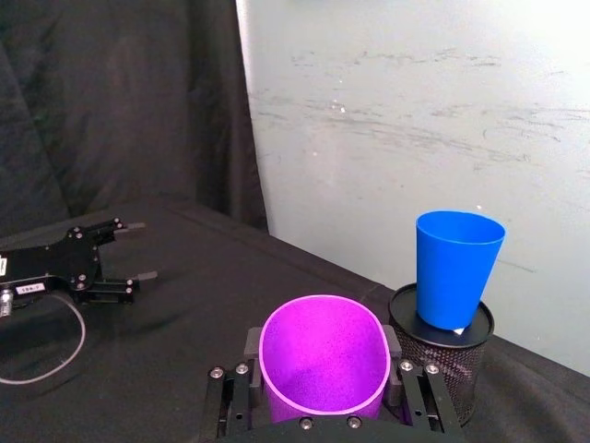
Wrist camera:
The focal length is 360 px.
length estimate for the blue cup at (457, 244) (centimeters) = 9.6
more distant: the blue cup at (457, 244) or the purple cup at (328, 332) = blue cup
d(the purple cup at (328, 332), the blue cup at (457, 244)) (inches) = 5.1
